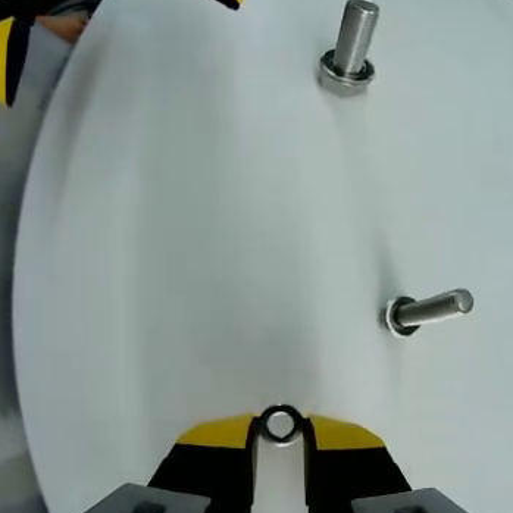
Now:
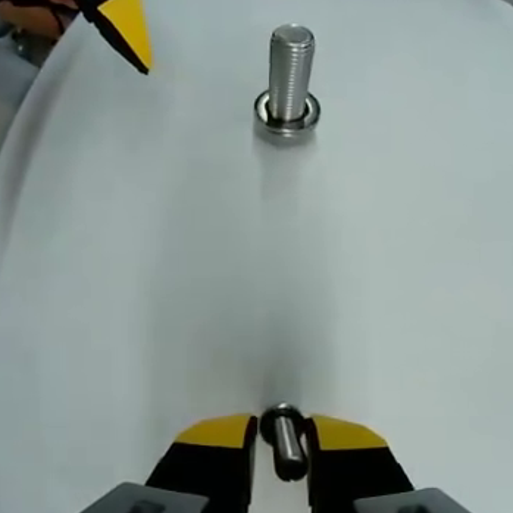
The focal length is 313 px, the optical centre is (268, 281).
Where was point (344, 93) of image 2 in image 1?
[380, 59]
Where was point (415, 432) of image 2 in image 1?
[489, 323]
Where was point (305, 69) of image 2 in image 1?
[368, 33]
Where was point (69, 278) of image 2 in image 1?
[155, 209]
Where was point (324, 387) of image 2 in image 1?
[416, 282]
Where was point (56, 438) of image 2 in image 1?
[142, 384]
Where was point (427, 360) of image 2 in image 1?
[486, 260]
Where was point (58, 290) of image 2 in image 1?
[141, 222]
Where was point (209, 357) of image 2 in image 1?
[316, 264]
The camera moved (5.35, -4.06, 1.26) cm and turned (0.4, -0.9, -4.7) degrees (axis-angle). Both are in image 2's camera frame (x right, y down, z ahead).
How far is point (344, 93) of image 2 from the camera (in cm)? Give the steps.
Same point in image 1: (380, 59)
Lens distortion: too large to triangulate
Depth by eye ≈ 17.3 cm
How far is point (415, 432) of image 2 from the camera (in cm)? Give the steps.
Same point in image 1: (489, 323)
Lens distortion: too large to triangulate
Depth by eye ≈ 13.2 cm
